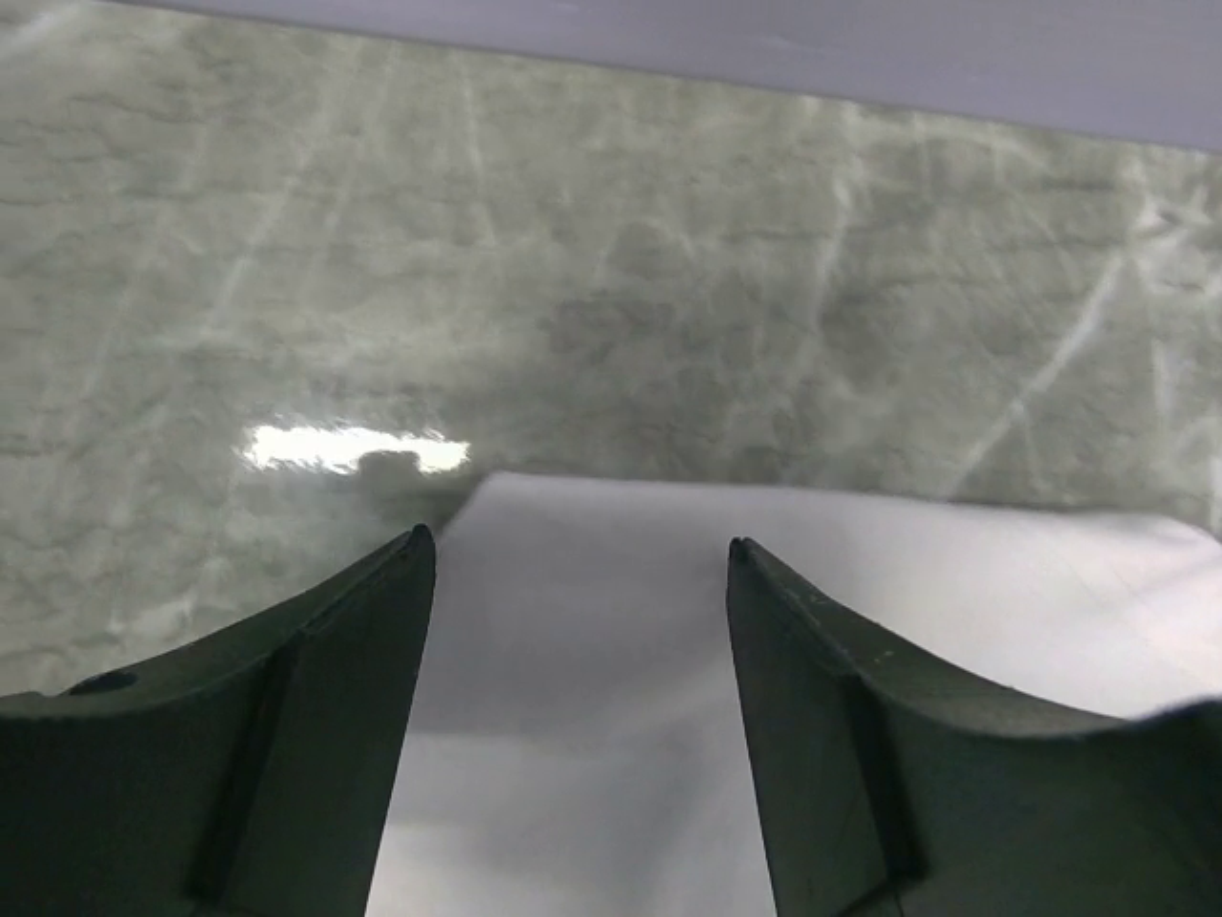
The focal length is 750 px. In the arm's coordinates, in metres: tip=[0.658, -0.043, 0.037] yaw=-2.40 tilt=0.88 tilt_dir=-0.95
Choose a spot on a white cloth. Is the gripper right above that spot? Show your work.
White cloth: pixel (575, 784)
Spot straight below the gripper: (573, 545)
Error right in the image ~ 0.002 m
Error up in the image ~ -0.053 m
Image right, in the arm's axes = (cos(yaw), sin(yaw)) = (cos(-2.40), sin(-2.40)) = (-0.737, -0.675)
Image up, in the arm's axes = (-sin(yaw), cos(yaw)) = (0.675, -0.737)
Move = error right * image right + error up * image up = 0.002 * (-0.737, -0.675) + (-0.053) * (0.675, -0.737) = (-0.037, 0.038) m
New position = tip + move = (0.658, -0.043) + (-0.037, 0.038) = (0.621, -0.005) m
Distance to move = sqrt((-0.037)**2 + 0.038**2) = 0.053 m
Lined up (within 0.02 m)? 0.053 >= 0.02, so no
